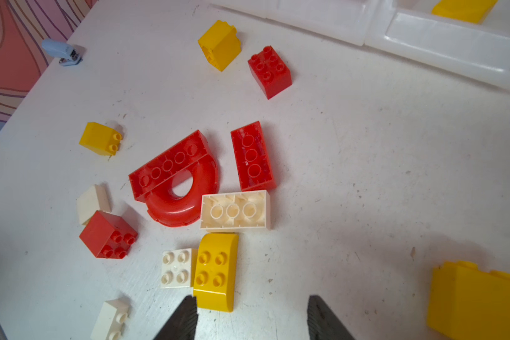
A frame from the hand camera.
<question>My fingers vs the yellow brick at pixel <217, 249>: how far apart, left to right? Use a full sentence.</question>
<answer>The side-to-side move that centers the gripper on the yellow brick at pixel <217, 249> is 3.1 cm to the left.</answer>
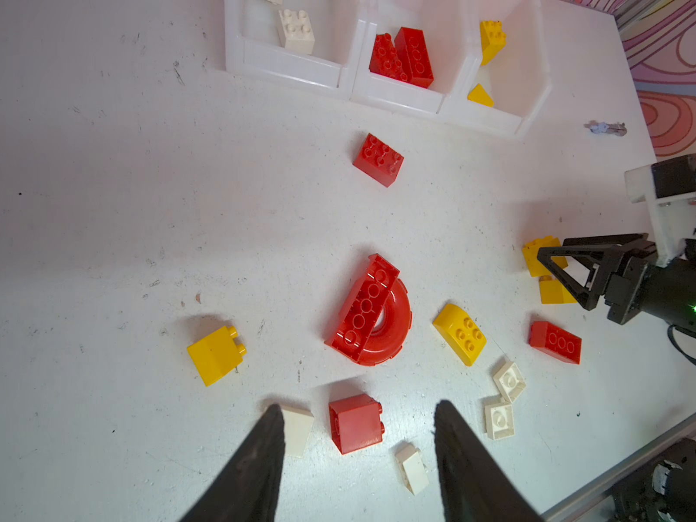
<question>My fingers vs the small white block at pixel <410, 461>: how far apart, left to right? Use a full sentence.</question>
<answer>The side-to-side move that centers the gripper on the small white block at pixel <410, 461> is 5.3 cm to the right.</answer>
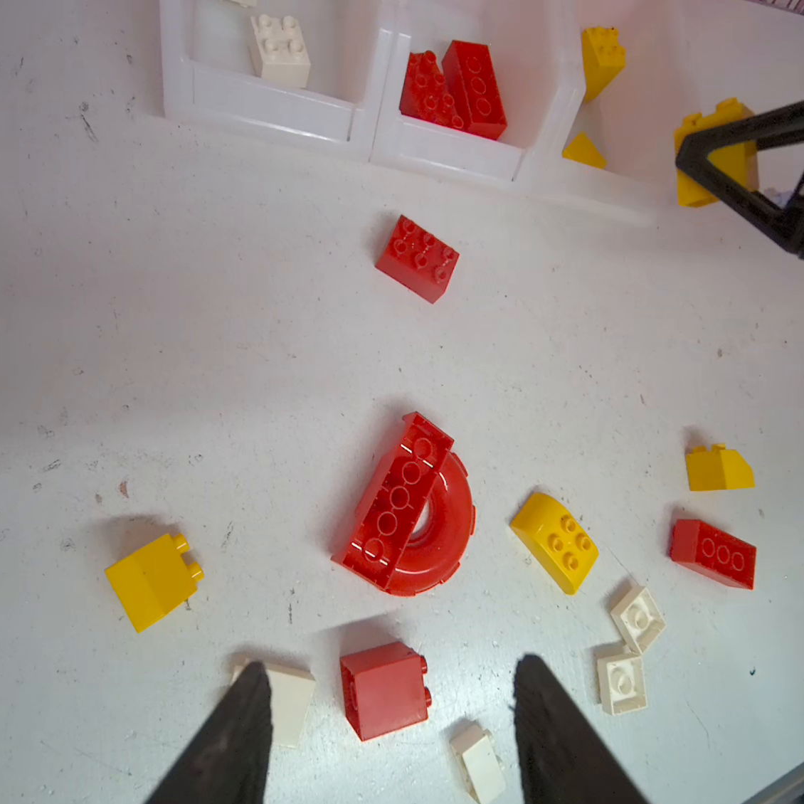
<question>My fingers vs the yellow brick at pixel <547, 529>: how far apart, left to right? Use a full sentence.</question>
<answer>The side-to-side move that centers the gripper on the yellow brick at pixel <547, 529> is 10.7 cm to the right.</answer>
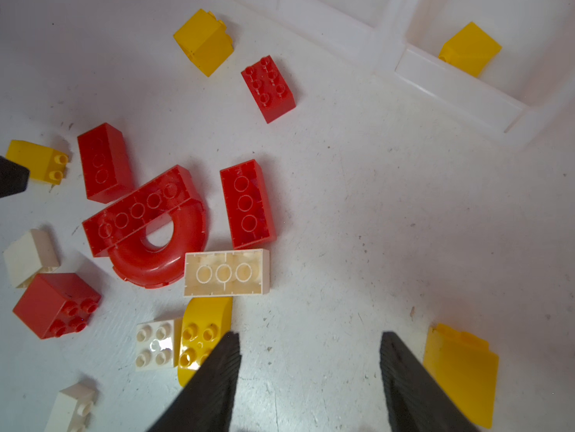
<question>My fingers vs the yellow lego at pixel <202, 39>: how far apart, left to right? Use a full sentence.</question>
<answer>The side-to-side move that centers the gripper on the yellow lego at pixel <202, 39> is 10.2 cm to the left.</answer>
